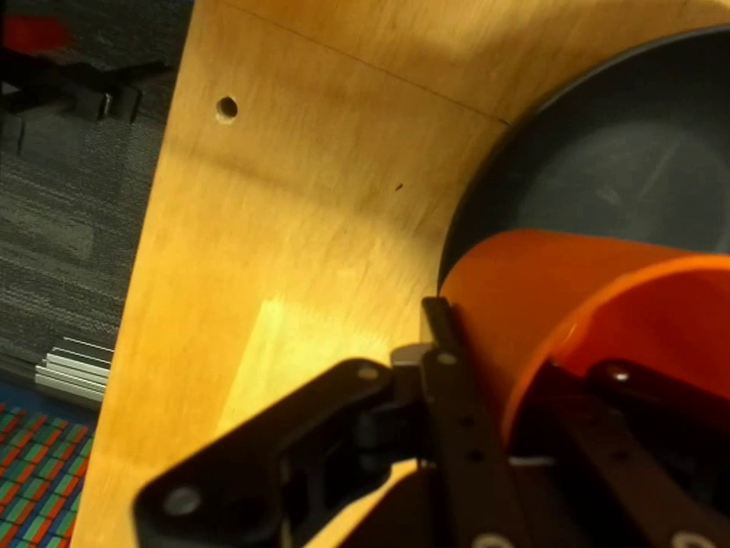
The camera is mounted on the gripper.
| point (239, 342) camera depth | 0.293 metres |
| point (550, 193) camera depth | 0.244 metres |
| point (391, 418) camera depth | 0.121 metres |
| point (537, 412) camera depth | 0.107 metres |
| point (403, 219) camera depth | 0.257 metres |
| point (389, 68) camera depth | 0.230 metres |
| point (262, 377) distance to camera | 0.302 metres |
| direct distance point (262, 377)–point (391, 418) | 0.193 metres |
